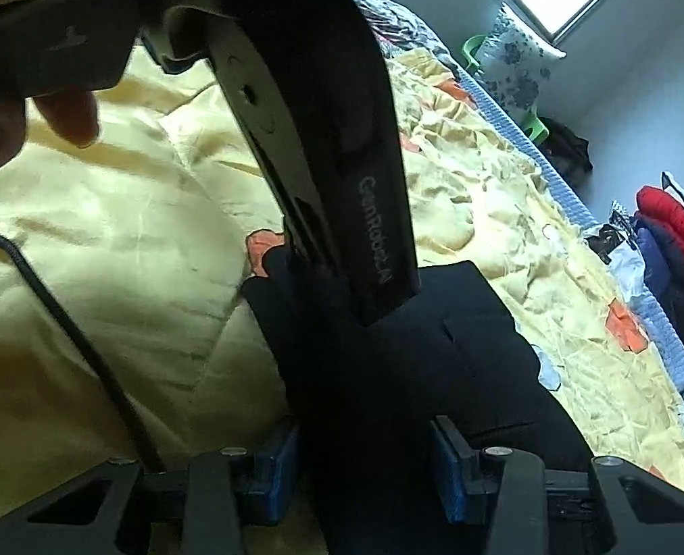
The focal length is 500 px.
<question>What's the depth of the pants at (373, 398) in this frame? In centimeters, please. A rough figure will do.</question>
<answer>17 centimetres</answer>
<question>Between point (195, 138) and point (215, 329), which is further from where the shot was taken?</question>
<answer>Point (195, 138)</answer>
<question>Point (195, 138) from the pants at (373, 398), distance? In centimeters, please. A rough figure will do.</question>
<answer>16 centimetres</answer>
<question>Looking at this photo, what's the depth of point (324, 194)? In centimeters, please. A rough figure will do.</question>
<answer>9 centimetres</answer>
<question>How far off is point (530, 367) from whoever took this picture? In centimeters, please. A rough figure will do.</question>
<answer>24 centimetres</answer>
<question>Find the distance between point (524, 16) and the camera. In centimeters, please. A rough figure will do.</question>
<answer>222 centimetres</answer>
<question>Which is at a greater distance from the camera, point (71, 339) or point (230, 271)?</question>
<answer>Point (230, 271)</answer>
<question>Point (324, 194) from point (230, 271), distance? In centimeters, please. A rough figure will do.</question>
<answer>11 centimetres</answer>
